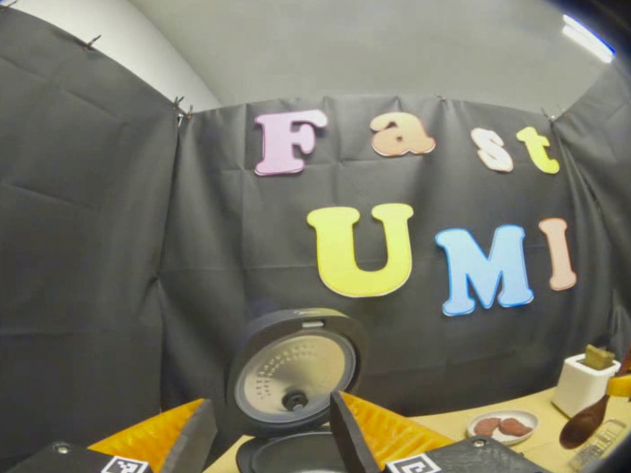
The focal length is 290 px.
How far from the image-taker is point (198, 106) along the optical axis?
2.320 meters

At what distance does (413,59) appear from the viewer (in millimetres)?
2053

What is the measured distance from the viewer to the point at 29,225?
42.8 cm

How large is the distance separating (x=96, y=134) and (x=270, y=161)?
664 mm

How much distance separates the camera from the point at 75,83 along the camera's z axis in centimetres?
54.4

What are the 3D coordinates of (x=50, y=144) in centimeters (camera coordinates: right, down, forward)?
(-71.1, -32.1, 48.9)

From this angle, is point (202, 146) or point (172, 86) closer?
point (202, 146)

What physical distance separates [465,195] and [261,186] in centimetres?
77.7

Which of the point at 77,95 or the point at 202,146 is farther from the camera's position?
the point at 202,146

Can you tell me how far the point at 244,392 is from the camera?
14.04 inches

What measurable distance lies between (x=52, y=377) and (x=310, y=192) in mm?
1051

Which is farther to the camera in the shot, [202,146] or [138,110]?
[202,146]

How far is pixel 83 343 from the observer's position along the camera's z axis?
0.524 m

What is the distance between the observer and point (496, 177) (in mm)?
996

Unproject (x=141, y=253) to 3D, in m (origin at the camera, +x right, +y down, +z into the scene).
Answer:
(-0.604, 0.062, 0.859)

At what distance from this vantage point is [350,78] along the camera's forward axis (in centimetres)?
244.2

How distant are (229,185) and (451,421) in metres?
1.201

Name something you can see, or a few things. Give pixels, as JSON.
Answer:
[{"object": "plate", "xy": [502, 426]}, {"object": "holder", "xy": [581, 383]}]
